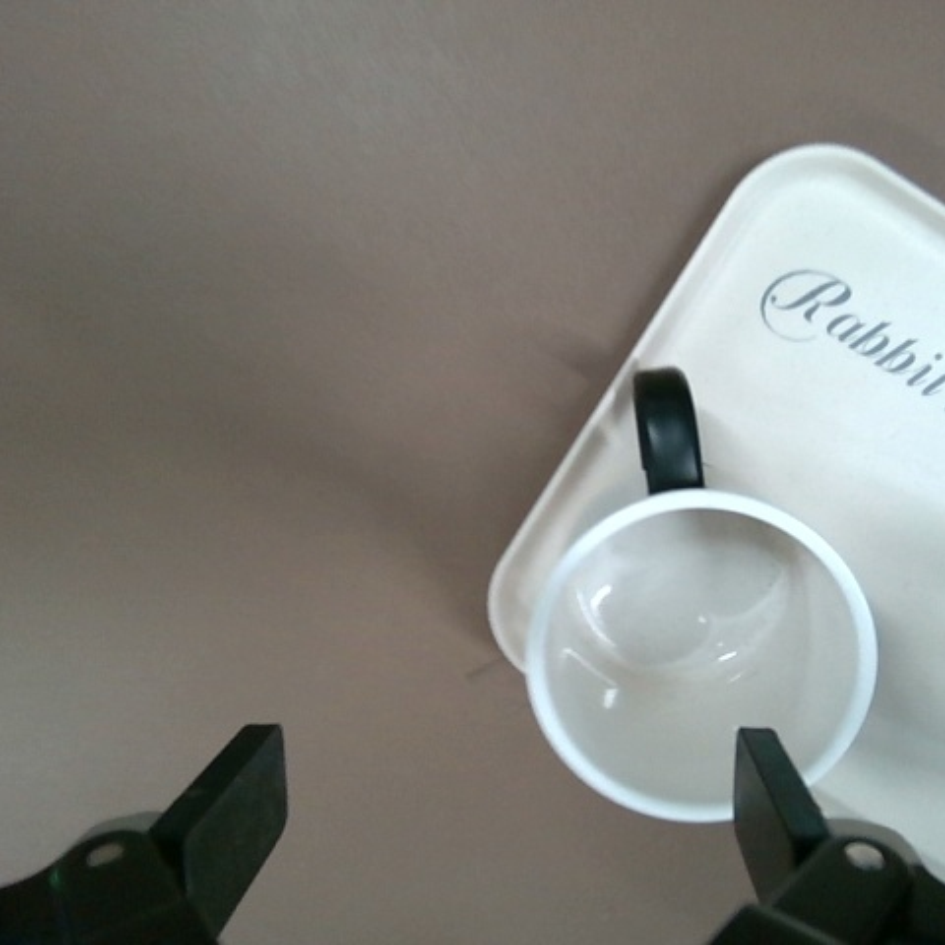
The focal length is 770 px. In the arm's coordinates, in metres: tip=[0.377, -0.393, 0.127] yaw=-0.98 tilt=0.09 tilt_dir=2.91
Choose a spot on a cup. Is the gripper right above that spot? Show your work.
Cup: pixel (697, 619)
Spot straight below the gripper: (533, 673)
Gap right in the image ≈ 0.056 m
Gap up in the image ≈ -0.012 m, after correcting for the viewing angle (in raw pixels, the point is above the landing spot)
Image right, in the arm's axes = (cos(yaw), sin(yaw)) = (cos(-0.98), sin(-0.98)) = (0.557, -0.830)
Image up, in the arm's axes = (-sin(yaw), cos(yaw)) = (0.830, 0.557)
Move = gap right × image right + gap up × image up = 0.056 × (0.557, -0.830) + (-0.012) × (0.830, 0.557) = (0.021, -0.053) m
Target = tip + move = (0.377, -0.393) + (0.021, -0.053) = (0.398, -0.446) m
Length of the move = √(0.021² + (-0.053)²) = 0.057 m
Lined up (within 0.02 m)? 0.057 ≥ 0.02, so no
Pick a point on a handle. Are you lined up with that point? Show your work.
Handle: pixel (662, 394)
Spot straight below the gripper: (533, 673)
Gap right in the image ≈ 0.037 m
Gap up in the image ≈ 0.077 m
Image right, in the arm's axes = (cos(yaw), sin(yaw)) = (cos(-0.98), sin(-0.98)) = (0.557, -0.830)
Image up, in the arm's axes = (-sin(yaw), cos(yaw)) = (0.830, 0.557)
Move = gap right × image right + gap up × image up = 0.037 × (0.557, -0.830) + 0.077 × (0.830, 0.557) = (0.085, 0.012) m
Target = tip + move = (0.377, -0.393) + (0.085, 0.012) = (0.462, -0.381) m
Length of the move = √(0.085² + 0.012²) = 0.086 m
Lined up (within 0.02 m)? 0.086 ≥ 0.02, so no
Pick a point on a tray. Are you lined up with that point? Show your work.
Tray: pixel (902, 382)
Spot straight below the gripper: (533, 673)
Gap right in the image ≈ 0.129 m
Gap up in the image ≈ 0.077 m
Image right, in the arm's axes = (cos(yaw), sin(yaw)) = (cos(-0.98), sin(-0.98)) = (0.557, -0.830)
Image up, in the arm's axes = (-sin(yaw), cos(yaw)) = (0.830, 0.557)
Move = gap right × image right + gap up × image up = 0.129 × (0.557, -0.830) + 0.077 × (0.830, 0.557) = (0.136, -0.064) m
Target = tip + move = (0.377, -0.393) + (0.136, -0.064) = (0.513, -0.457) m
Length of the move = √(0.136² + (-0.064)²) = 0.150 m
Lined up (within 0.02 m)? 0.150 ≥ 0.02, so no
